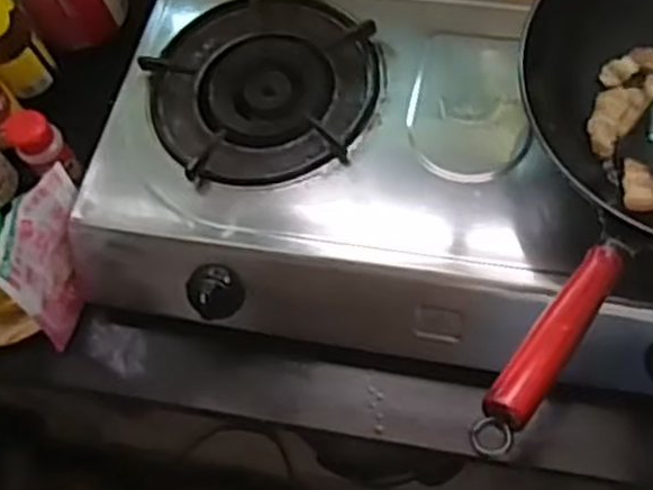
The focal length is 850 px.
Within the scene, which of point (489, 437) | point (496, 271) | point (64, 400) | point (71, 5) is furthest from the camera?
point (64, 400)

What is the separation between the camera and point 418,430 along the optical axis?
2.546 ft

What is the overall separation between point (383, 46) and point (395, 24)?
0.035m

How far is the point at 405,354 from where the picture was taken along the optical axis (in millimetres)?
764

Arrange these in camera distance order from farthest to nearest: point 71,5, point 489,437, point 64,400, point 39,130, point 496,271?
point 64,400, point 71,5, point 39,130, point 496,271, point 489,437

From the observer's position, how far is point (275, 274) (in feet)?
2.563

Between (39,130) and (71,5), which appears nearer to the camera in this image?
(39,130)

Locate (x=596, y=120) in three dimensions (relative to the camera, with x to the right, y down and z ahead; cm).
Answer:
(23.4, -10.8, 71.3)

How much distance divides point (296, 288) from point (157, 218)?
0.140m

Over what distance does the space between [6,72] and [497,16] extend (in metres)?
0.503

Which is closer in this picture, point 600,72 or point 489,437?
point 489,437

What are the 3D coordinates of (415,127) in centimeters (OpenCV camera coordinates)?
(8.3, -11.0, 78.3)

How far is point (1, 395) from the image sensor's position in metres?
1.204

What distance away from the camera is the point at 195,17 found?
890 mm

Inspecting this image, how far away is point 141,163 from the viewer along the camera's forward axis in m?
0.813

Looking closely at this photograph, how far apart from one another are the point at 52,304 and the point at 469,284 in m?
0.382

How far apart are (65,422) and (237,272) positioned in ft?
1.905

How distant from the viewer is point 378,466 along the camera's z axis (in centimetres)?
112.1

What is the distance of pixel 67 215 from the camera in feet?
2.633

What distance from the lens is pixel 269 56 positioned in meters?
0.853

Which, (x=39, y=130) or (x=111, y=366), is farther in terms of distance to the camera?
(x=111, y=366)

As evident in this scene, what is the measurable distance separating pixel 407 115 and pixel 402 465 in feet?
1.683

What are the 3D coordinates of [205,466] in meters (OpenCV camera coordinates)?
(-0.177, 0.328, 1.287)
